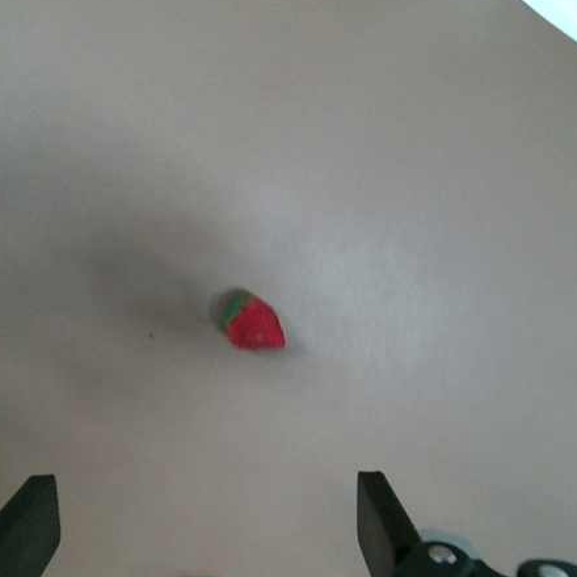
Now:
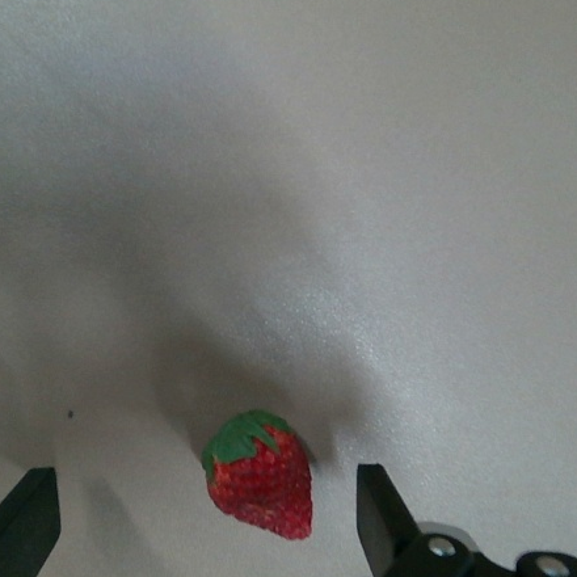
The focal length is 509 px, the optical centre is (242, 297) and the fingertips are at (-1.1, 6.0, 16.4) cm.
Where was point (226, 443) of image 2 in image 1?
[229, 312]
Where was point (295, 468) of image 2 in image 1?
[266, 313]
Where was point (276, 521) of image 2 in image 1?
[263, 341]
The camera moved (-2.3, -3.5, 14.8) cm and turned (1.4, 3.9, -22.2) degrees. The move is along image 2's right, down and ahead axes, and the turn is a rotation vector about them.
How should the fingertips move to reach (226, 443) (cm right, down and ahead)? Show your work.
Match in image 1: (229, 312)
Lens distortion: small
Without the rotation = (229, 312) rotated by (-1.4, -3.9, 22.2) degrees = (188, 312)
Shift in y = 312 - 443 = -131 px
Pixels from centre = 312 - 297 = 15 px
Depth = (focal length * move down - pixels from centre * move ahead) / shift = (509 * (-3.5) - 15 * 14.8) / (-131) = (-1781.5 - 222) / (-131) = -2003.5 / (-131) = 15.3 cm
Right of the camera = (x - centre x) * depth / focal length = (226 - 242) * 15.3 / 509 = -0.5 cm
Down from the camera = (y - centre y) * depth / focal length = (443 - 297) * 15.3 / 509 = 4.4 cm
From the fingertips = (right, down, depth) - fingertips = (-0.5, 4.4, 15.3) - (-1.1, 6.0, 16.4) = (0.6, -1.6, -1.1) cm
Is that point where the fingertips would close? maybe
